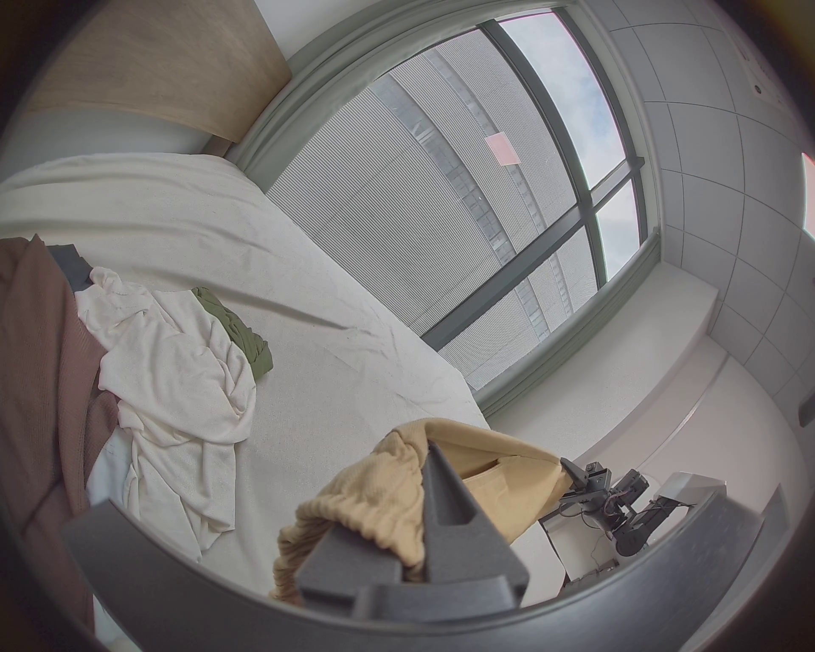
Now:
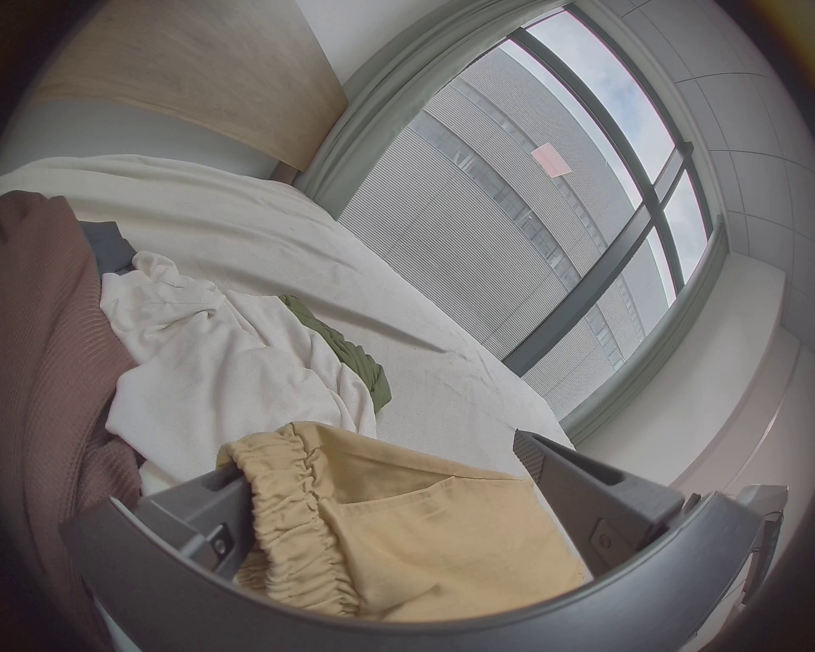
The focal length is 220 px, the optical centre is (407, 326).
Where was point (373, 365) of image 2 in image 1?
[259, 342]
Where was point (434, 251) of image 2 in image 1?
[360, 229]
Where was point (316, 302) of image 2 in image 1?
[223, 290]
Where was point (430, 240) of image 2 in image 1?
[357, 218]
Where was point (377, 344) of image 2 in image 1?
[274, 323]
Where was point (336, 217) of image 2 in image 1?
[266, 190]
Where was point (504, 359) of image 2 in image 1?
[425, 334]
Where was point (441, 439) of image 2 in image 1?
[316, 399]
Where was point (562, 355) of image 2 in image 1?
[478, 333]
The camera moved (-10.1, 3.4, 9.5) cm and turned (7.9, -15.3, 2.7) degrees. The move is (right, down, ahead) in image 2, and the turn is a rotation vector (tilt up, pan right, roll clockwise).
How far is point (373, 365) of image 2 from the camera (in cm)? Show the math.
Same point in image 1: (259, 342)
Lens distortion: too large to triangulate
Depth by eye ≈ 24.2 cm
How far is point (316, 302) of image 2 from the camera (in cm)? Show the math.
Same point in image 1: (223, 290)
Lens distortion: too large to triangulate
Depth by eye ≈ 30.5 cm
